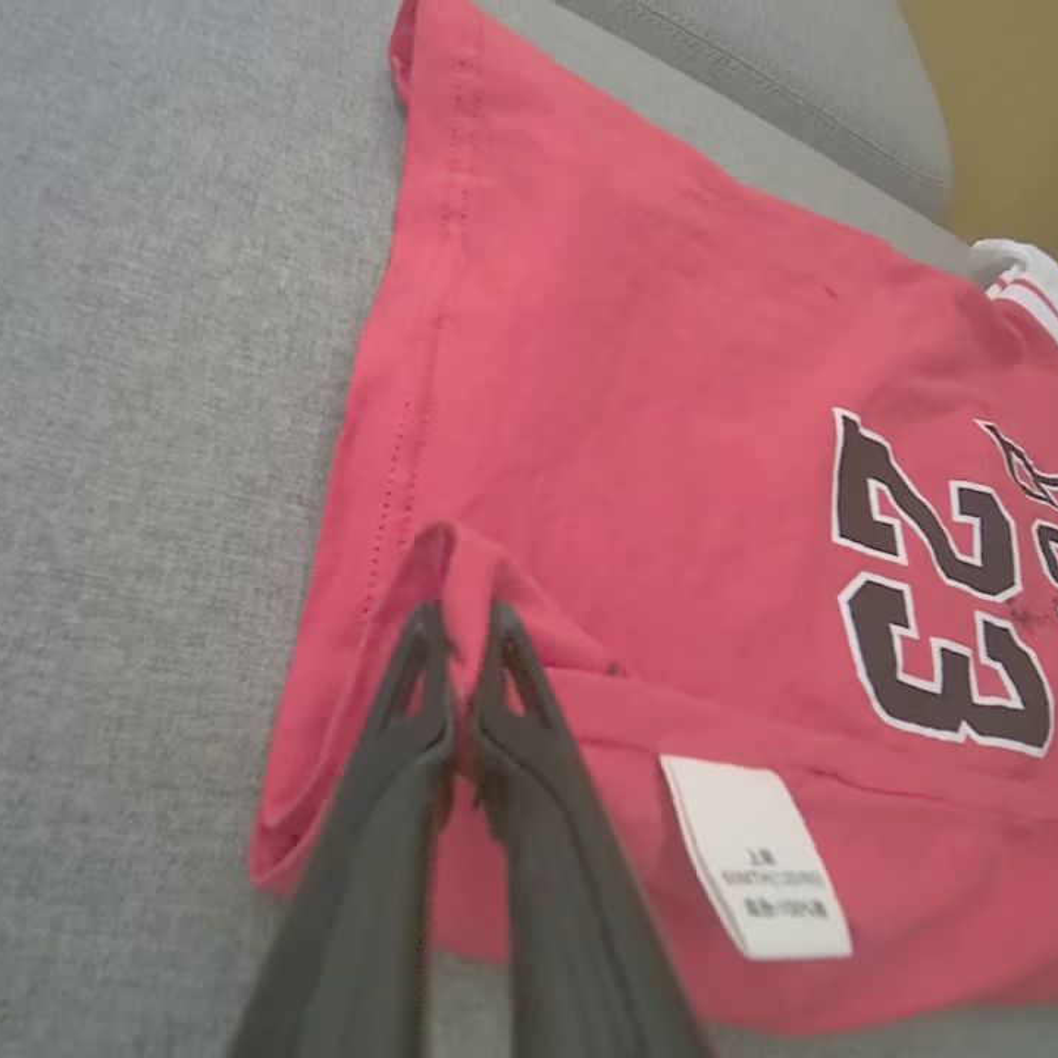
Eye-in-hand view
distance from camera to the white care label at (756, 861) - 11.0 centimetres
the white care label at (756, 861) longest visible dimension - 3.4 centimetres
